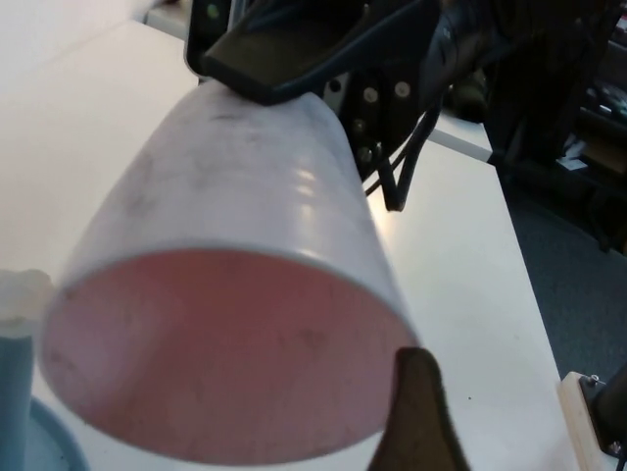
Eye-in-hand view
In this image, the depth of the cup at [236, 246] is roughly 117 millimetres.
The camera is separated from the spot at pixel [38, 279] by 252 millimetres.
The spot at pixel [331, 225] appears at a camera distance of 134 millimetres.
Comparing how far the spot at pixel [104, 71] and the spot at pixel [113, 30] are from the camera, the nearer is the spot at pixel [104, 71].
The spot at pixel [324, 22] sits 203 millimetres from the camera.
Measured in 3D, the distance from the cup at [236, 246] to the spot at pixel [113, 30] is 933 millimetres.
The estimated distance from the spot at pixel [179, 409] to the spot at pixel [604, 429] is 448 millimetres.
